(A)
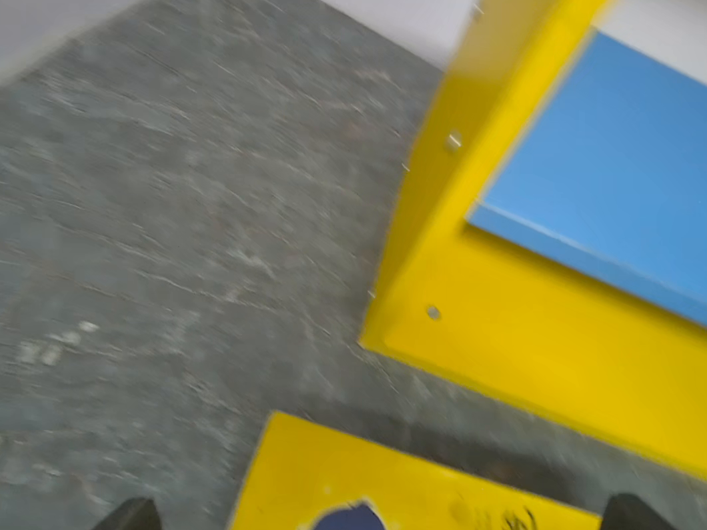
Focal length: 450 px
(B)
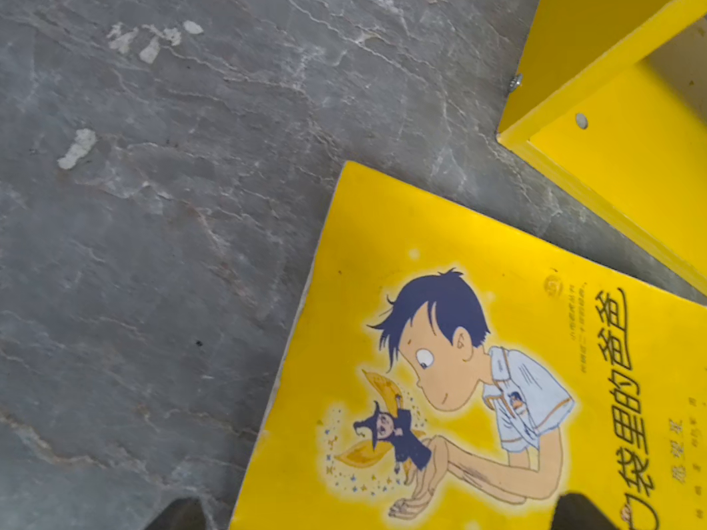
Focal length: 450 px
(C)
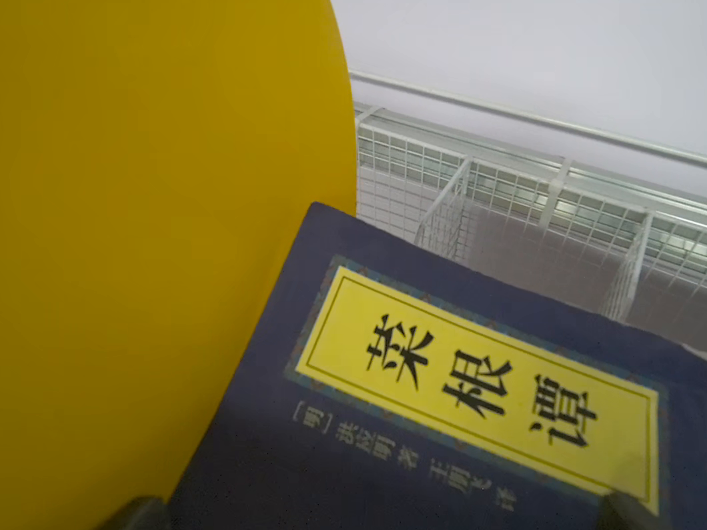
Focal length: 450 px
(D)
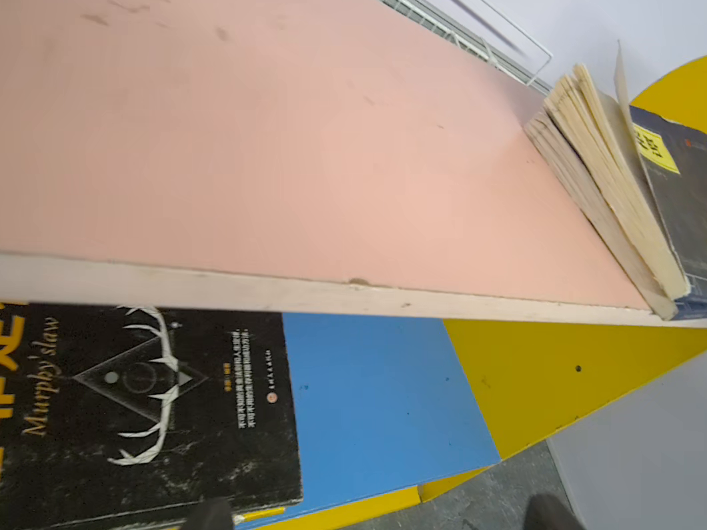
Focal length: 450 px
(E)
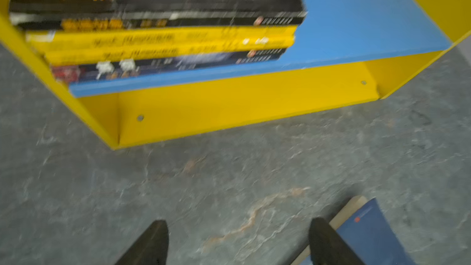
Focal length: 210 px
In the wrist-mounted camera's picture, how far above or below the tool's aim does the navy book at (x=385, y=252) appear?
Down by 19.8 cm.

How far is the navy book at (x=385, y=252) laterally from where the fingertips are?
Right by 20.6 cm.

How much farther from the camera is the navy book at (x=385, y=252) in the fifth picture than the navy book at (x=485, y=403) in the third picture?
17.2 cm.

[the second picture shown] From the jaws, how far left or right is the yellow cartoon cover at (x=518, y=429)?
Right by 6.1 cm.

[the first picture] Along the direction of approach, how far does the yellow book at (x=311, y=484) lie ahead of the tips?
9.4 cm.

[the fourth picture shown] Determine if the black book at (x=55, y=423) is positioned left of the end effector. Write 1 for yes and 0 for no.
1

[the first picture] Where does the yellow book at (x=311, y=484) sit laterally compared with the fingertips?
Left by 2.8 cm.

